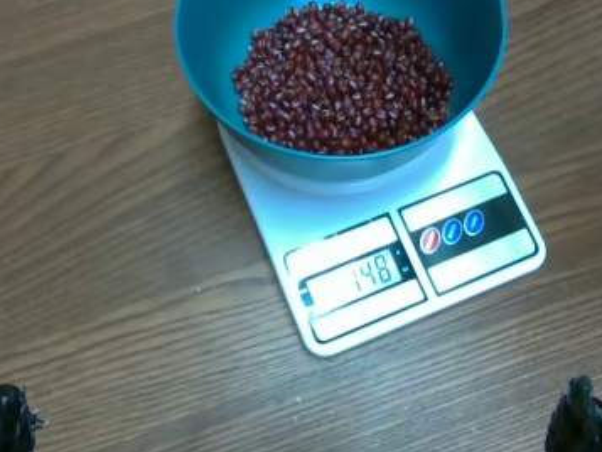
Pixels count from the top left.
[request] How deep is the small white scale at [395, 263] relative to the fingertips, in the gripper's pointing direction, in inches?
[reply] 8.0 in
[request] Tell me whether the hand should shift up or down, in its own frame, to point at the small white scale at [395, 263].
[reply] down
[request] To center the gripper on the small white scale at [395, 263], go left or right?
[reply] right
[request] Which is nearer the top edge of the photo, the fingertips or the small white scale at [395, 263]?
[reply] the small white scale at [395, 263]
